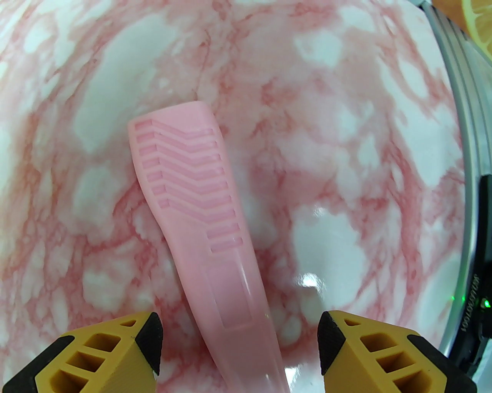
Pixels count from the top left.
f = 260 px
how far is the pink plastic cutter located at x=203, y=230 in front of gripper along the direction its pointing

1.6 centimeters.

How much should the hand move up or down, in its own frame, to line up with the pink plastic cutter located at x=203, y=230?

Up by 3.0 centimeters.

